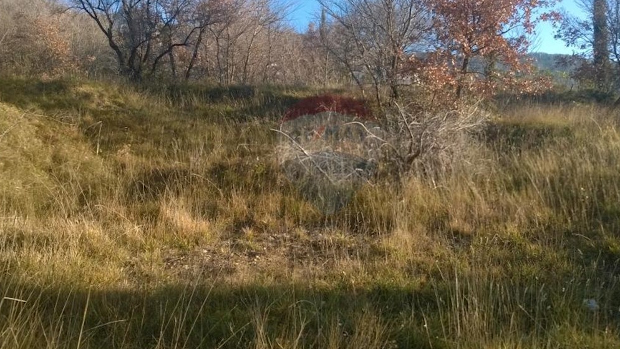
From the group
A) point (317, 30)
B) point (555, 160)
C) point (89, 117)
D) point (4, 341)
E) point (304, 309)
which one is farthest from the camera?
point (317, 30)

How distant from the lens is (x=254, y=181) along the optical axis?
743 cm

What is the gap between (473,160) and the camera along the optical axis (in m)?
7.40

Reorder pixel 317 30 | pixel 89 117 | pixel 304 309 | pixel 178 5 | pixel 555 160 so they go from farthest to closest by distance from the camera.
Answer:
pixel 317 30
pixel 178 5
pixel 89 117
pixel 555 160
pixel 304 309

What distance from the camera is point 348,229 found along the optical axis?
5.78 m

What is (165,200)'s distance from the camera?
6.60 meters

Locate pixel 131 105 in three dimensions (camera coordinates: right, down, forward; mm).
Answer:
(-3986, -1542, 11416)

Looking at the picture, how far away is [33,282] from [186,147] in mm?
5961

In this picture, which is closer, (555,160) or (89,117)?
(555,160)

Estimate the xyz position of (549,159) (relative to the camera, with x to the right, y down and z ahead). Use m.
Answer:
(3.39, -0.21, 7.01)

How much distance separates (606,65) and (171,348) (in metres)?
14.2

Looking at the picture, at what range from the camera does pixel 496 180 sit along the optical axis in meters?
6.70

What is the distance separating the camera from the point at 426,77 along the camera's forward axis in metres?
8.97

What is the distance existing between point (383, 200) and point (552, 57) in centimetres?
1124

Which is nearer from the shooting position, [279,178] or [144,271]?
[144,271]

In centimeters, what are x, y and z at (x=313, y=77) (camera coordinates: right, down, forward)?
(12, -327, 1683)

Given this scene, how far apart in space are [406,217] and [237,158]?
360 cm

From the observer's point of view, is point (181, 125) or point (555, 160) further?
point (181, 125)

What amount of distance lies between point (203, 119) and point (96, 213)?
18.2ft

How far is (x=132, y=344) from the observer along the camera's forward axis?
3182 mm

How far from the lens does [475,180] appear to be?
688 centimetres

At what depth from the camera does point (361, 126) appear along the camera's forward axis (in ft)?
27.1

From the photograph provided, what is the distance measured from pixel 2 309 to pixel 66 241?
4.78 ft
